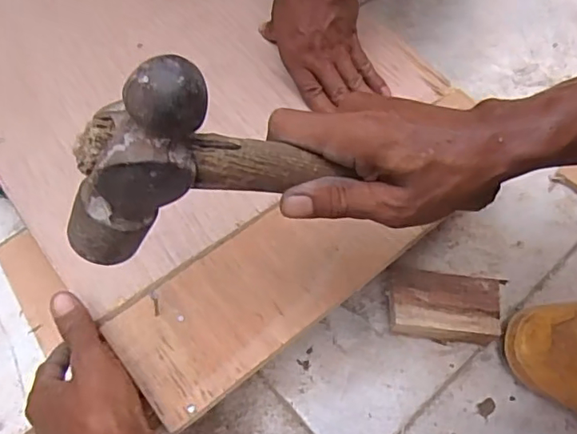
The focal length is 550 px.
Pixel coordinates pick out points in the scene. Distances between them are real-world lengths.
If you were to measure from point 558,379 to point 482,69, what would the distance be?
0.371m

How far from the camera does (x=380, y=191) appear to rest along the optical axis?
0.944 feet

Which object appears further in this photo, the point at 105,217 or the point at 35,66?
the point at 35,66

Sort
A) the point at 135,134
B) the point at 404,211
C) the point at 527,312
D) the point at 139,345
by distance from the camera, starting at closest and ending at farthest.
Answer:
the point at 135,134 → the point at 404,211 → the point at 139,345 → the point at 527,312

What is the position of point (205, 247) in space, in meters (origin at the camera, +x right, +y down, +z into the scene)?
(-0.066, 0.025, 0.441)

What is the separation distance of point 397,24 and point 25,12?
44.2 cm

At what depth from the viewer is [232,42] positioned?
0.600 meters

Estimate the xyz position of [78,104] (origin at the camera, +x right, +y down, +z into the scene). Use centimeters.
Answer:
(-19.7, -10.5, 51.9)

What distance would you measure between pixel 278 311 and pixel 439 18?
1.605 feet

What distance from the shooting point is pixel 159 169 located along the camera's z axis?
23.7cm

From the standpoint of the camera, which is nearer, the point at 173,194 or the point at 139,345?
the point at 173,194

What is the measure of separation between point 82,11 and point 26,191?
240 millimetres

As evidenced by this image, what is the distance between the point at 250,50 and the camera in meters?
0.583

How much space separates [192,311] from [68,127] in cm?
21.4

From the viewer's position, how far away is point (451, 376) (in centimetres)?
51.1

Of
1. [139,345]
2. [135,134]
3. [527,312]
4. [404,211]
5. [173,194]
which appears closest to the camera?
[135,134]

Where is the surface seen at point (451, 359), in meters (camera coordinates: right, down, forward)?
(0.153, 0.133, 0.517)

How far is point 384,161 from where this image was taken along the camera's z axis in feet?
0.916

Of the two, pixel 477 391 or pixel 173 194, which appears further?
pixel 477 391

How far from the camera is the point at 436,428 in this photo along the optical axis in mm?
490

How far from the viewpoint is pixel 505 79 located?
0.669 m

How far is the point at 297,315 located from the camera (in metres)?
0.422

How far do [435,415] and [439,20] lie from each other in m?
0.491
